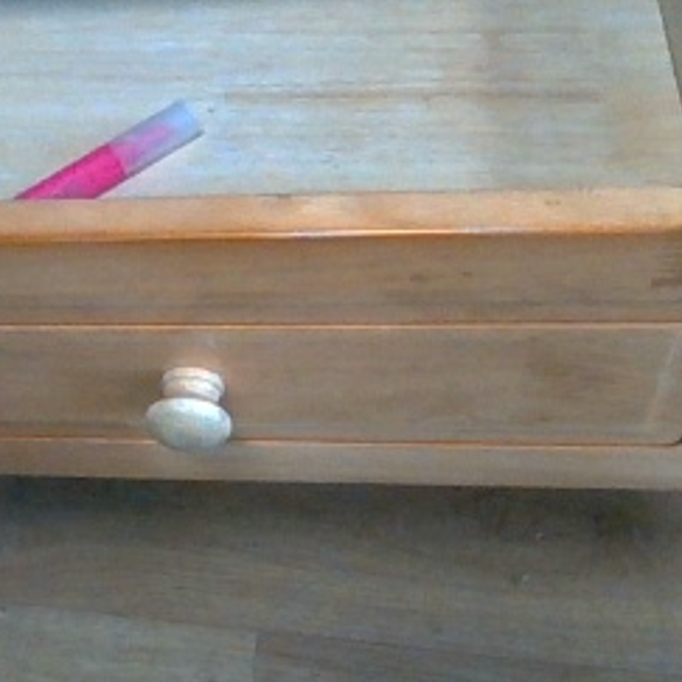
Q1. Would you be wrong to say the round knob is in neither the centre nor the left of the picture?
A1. yes

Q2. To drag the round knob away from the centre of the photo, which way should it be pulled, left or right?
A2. left

